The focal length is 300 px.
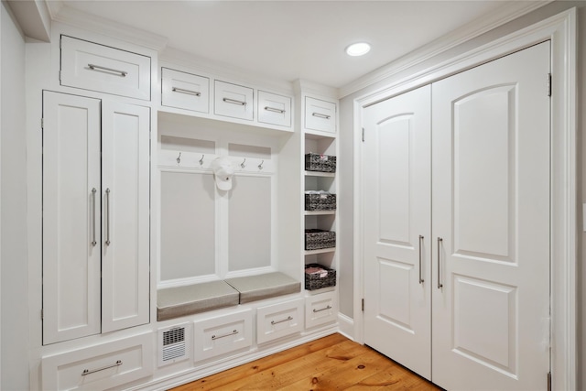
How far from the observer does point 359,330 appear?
2688 mm

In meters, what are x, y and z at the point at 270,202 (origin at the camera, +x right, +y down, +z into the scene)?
(-0.23, 0.08, 3.02)

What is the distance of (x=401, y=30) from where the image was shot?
190cm

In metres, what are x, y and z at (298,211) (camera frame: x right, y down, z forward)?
(0.06, 0.15, 2.74)

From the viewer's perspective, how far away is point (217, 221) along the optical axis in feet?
8.92

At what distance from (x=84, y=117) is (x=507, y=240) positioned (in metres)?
2.61

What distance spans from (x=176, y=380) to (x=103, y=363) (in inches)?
20.5

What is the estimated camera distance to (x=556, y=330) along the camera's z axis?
152 cm

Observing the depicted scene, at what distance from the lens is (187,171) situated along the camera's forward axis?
2.57 m

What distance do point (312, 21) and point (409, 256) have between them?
177cm

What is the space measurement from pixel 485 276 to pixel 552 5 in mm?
1504

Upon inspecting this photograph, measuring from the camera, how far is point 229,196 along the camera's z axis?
279cm

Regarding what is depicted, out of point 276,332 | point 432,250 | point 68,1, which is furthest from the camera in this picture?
point 276,332

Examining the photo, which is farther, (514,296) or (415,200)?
(415,200)

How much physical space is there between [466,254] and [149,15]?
2461 mm

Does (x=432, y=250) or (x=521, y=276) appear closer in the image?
(x=521, y=276)

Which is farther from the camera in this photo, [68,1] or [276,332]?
[276,332]

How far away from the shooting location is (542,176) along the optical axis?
157 cm

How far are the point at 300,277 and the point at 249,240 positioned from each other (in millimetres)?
620

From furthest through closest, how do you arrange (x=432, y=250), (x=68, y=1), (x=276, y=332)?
(x=276, y=332), (x=432, y=250), (x=68, y=1)

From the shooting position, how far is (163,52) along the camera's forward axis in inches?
84.6

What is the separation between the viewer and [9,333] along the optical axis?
134cm

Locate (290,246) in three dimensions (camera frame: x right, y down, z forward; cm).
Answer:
(-2, 50, 285)
